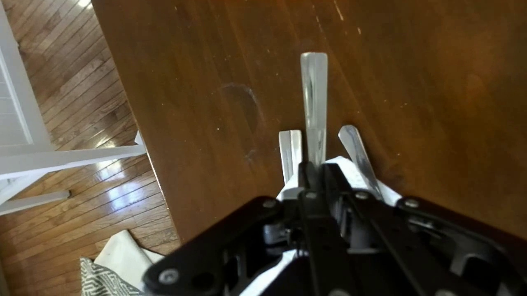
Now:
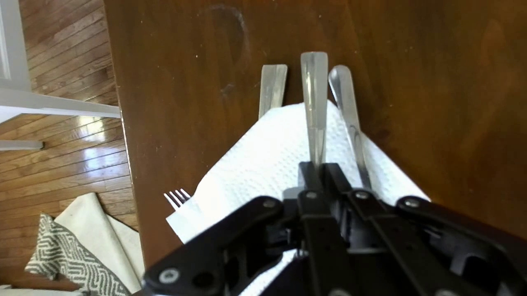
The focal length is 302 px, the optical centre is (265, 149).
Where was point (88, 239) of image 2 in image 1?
[129, 274]
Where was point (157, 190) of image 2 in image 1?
hidden
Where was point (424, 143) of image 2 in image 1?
[433, 183]
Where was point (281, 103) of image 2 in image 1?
hidden
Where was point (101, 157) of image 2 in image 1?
[126, 194]
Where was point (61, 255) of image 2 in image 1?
[107, 293]
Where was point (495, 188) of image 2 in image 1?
[502, 215]
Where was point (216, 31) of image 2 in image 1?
[231, 106]
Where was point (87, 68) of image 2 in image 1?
[97, 114]
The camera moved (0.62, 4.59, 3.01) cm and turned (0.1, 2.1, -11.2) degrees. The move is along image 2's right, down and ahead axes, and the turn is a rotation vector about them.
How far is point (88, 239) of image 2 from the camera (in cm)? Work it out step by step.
In image 1: (129, 274)
Lens distortion: small
Corrected for the turn = (129, 274) rotated by (-0.1, -2.1, 11.2) degrees = (93, 247)
Shift in y = 247 - 239 = 8 px, too small to triangulate
Depth by eye ~ 140.0 cm
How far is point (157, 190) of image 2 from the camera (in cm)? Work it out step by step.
In image 1: hidden, so can't triangulate
Depth by eye ~ 25.7 cm
